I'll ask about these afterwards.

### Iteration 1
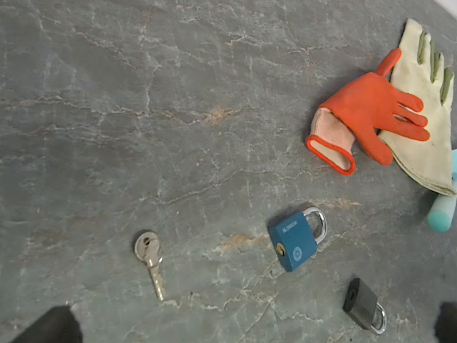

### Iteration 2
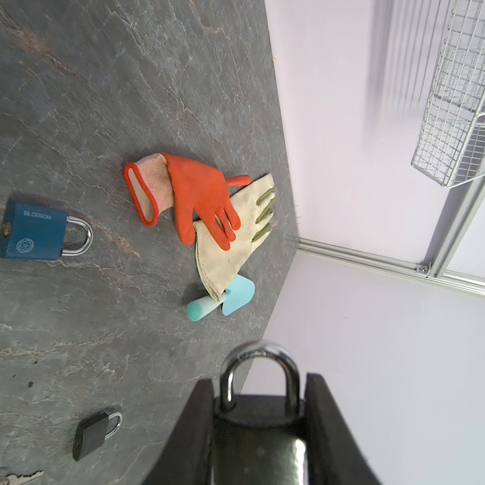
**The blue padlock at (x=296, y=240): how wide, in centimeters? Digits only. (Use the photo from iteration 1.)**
3.9

